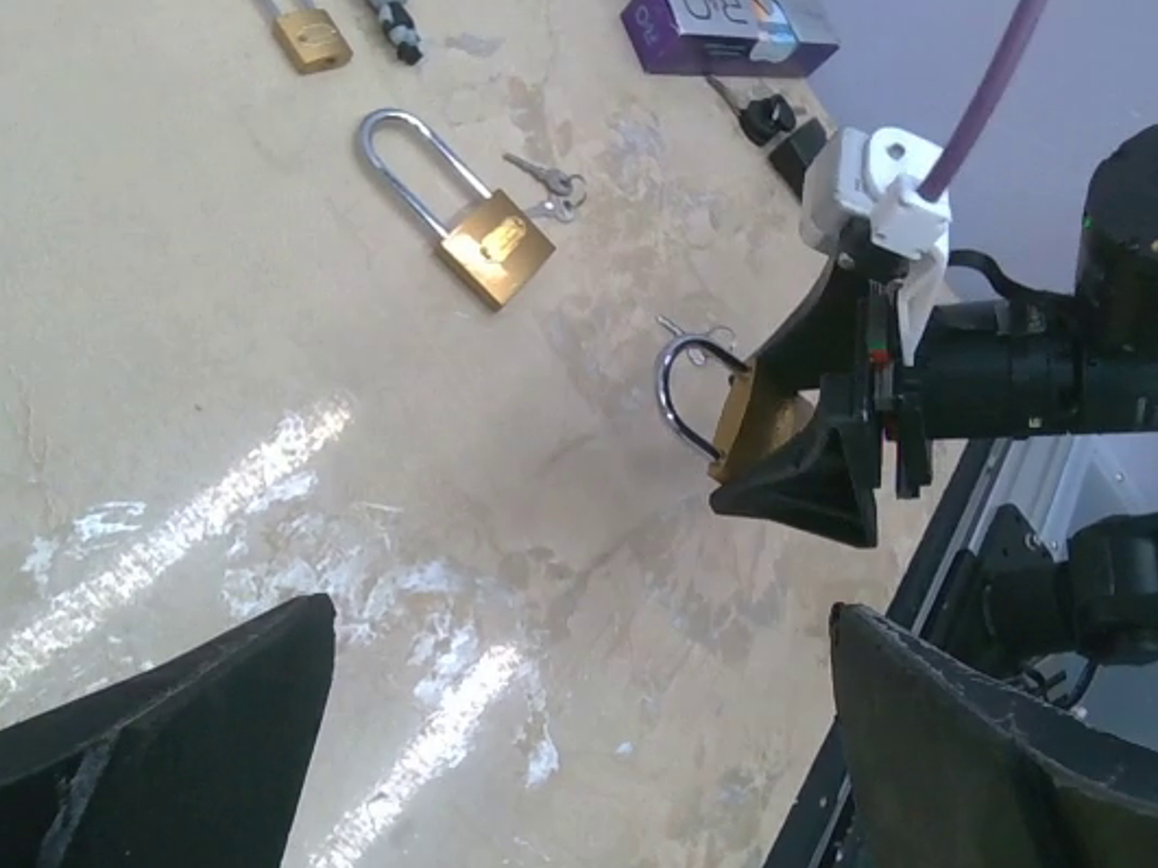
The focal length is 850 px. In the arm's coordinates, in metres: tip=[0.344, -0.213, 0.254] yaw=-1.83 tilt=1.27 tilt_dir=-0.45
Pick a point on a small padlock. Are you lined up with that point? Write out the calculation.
Small padlock: at (306, 31)
Going straight down, the gripper lands at: (274, 724)
Offset right in the image ≈ -0.039 m, ignoring height (the point only appears right of the landing spot because of the viewpoint)
Offset up in the image ≈ 0.330 m
Image right, in the arm's axes = (cos(yaw), sin(yaw)) = (cos(-1.83), sin(-1.83)) = (-0.256, -0.967)
Image up, in the arm's axes = (-sin(yaw), cos(yaw)) = (0.967, -0.256)
Move = offset right × image right + offset up × image up = -0.039 × (-0.256, -0.967) + 0.330 × (0.967, -0.256) = (0.329, -0.047) m
New position = tip + move = (0.344, -0.213) + (0.329, -0.047) = (0.673, -0.260) m
Length of the move = √(0.329² + (-0.047)²) = 0.332 m
Lined up (within 0.02 m)? 0.332 ≥ 0.02, so no
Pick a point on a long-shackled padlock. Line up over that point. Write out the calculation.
Long-shackled padlock: at (487, 232)
Going straight down, the gripper lands at: (274, 724)
Offset right in the image ≈ 0.067 m
Offset up in the image ≈ 0.252 m
Image right, in the arm's axes = (cos(yaw), sin(yaw)) = (cos(-1.83), sin(-1.83)) = (-0.256, -0.967)
Image up, in the arm's axes = (-sin(yaw), cos(yaw)) = (0.967, -0.256)
Move = offset right × image right + offset up × image up = 0.067 × (-0.256, -0.967) + 0.252 × (0.967, -0.256) = (0.227, -0.129) m
New position = tip + move = (0.344, -0.213) + (0.227, -0.129) = (0.571, -0.342) m
Length of the move = √(0.227² + (-0.129)²) = 0.261 m
Lined up to begin with (within 0.02 m)? 0.261 ≥ 0.02, so no
